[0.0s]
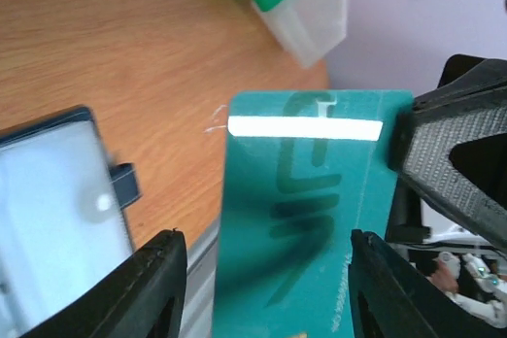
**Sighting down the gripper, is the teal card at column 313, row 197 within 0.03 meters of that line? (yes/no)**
yes

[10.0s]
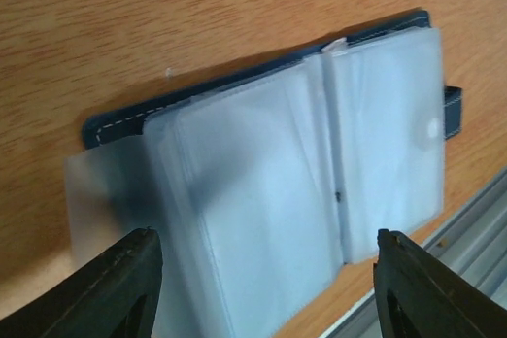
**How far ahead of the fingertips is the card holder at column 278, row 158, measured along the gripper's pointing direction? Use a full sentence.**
Looking down the gripper's axis, the fingertips are behind the card holder at column 278, row 158 by 0.040 meters.

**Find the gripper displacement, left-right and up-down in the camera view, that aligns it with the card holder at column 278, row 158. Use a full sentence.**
Depth aside, aligning with the card holder at column 278, row 158 needs a move of 0.003 meters to the right and 0.002 meters up.

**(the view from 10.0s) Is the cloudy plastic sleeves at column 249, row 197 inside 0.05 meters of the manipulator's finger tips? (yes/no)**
yes

